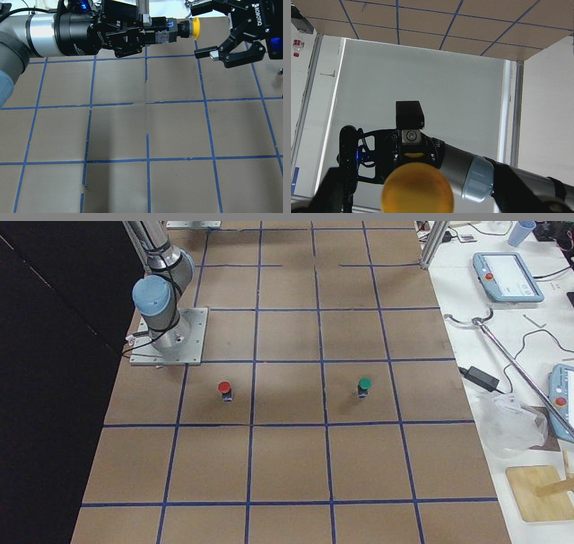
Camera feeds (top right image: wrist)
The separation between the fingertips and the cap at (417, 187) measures 7.6 cm.
